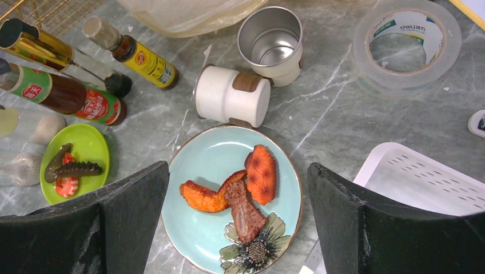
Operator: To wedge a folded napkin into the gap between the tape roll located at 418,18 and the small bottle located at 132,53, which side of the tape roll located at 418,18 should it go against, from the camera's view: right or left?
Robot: left
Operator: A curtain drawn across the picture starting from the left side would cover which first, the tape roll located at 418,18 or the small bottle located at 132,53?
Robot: the small bottle
